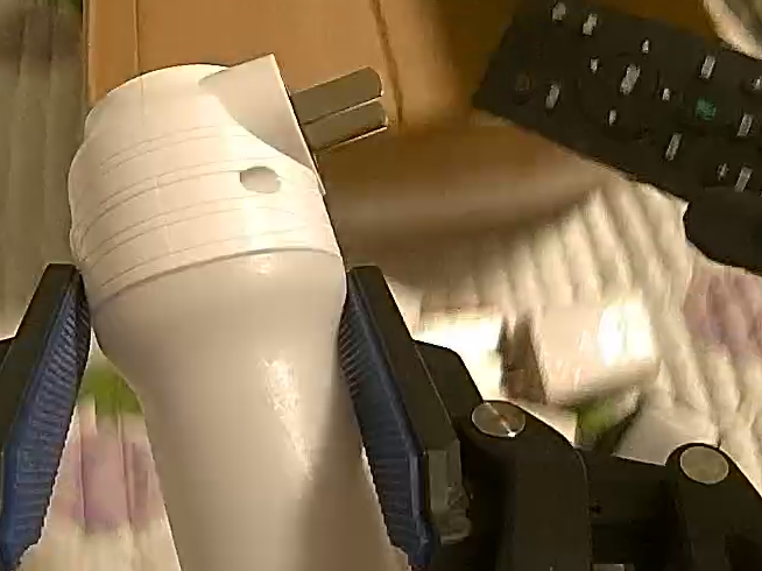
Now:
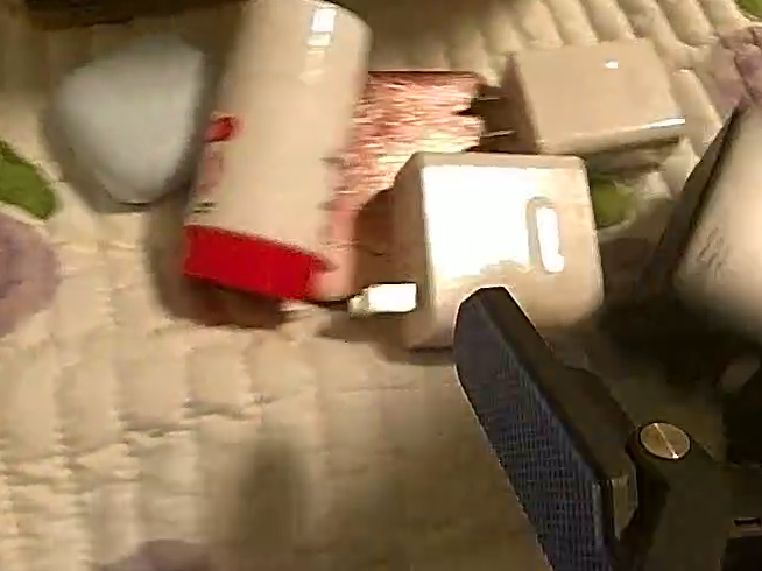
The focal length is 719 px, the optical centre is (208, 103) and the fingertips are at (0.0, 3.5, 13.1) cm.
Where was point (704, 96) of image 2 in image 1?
[680, 330]
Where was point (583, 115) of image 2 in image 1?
[581, 366]
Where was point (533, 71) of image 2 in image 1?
[544, 323]
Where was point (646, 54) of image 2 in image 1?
[636, 299]
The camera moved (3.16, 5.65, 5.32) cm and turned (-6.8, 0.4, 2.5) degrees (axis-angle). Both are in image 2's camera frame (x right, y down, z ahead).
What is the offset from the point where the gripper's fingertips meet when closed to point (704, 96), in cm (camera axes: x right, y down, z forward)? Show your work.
In image 1: (680, 330)
Lens distortion: too large to triangulate
Estimated depth ≈ 20.1 cm
Right of the camera ≈ 16.8 cm
Down from the camera ≈ -0.3 cm
From the fingertips = (right, down, depth) - fingertips = (16.8, -0.3, 20.1) - (0.0, 3.5, 13.1) = (16.8, -3.8, 7.0) cm
Between the fingers? no
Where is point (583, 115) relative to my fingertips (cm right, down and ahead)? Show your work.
In image 1: (581, 366)
Lens distortion: too large to triangulate
Estimated depth ≈ 19.3 cm
Right of the camera ≈ 11.1 cm
Down from the camera ≈ 0.4 cm
From the fingertips = (right, down, depth) - fingertips = (11.1, 0.4, 19.3) - (0.0, 3.5, 13.1) = (11.1, -3.1, 6.2) cm
Between the fingers? no
